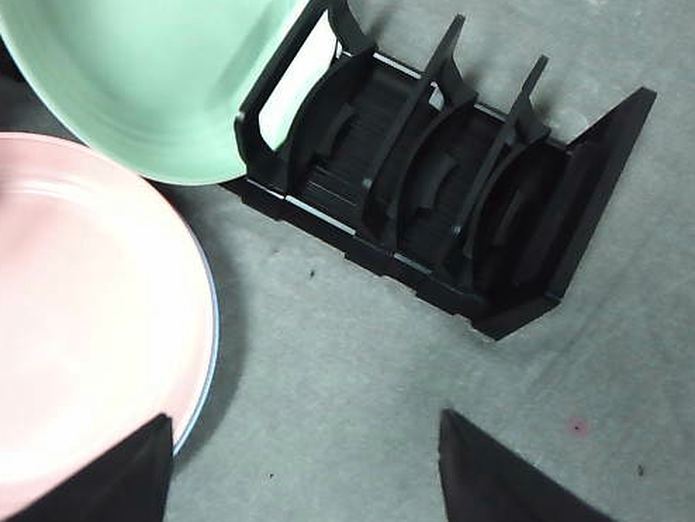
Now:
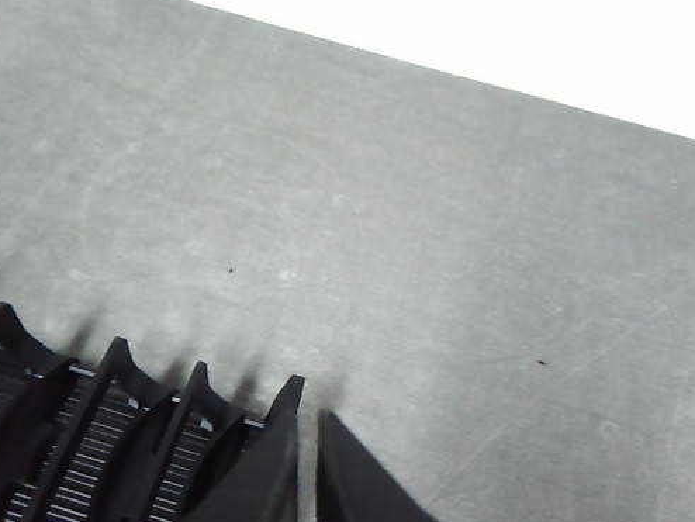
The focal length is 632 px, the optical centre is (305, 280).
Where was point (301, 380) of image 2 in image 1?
[652, 94]
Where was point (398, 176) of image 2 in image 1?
out of view
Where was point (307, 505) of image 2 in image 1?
[590, 236]
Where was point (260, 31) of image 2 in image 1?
out of view
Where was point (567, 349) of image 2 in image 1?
out of view
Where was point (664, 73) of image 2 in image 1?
out of view
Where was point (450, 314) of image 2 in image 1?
out of view
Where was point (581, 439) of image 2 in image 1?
out of view
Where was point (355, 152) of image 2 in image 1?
out of view
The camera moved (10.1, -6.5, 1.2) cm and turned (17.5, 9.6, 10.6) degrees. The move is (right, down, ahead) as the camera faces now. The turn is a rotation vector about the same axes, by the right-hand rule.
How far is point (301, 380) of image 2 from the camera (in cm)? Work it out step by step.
Match in image 1: (652, 94)
Lens distortion: small
Without the rotation = (652, 94) rotated by (-17.5, -9.6, -10.6) degrees = (493, 253)
Parallax in x = 493 - 301 = 192 px
Pixels from centre = 493 - 305 = 188 px
Depth = (focal length * move right - pixels from centre * move ahead) / parallax = (632 * 10.1 - 188 * 1.2) / 192 = (6383.2 - 225.6) / 192 = 6157.6 / 192 = 32.1 cm
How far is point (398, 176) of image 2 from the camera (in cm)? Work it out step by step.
Match in image 1: out of view, so can't triangulate
Depth by eye ~ 52.5 cm
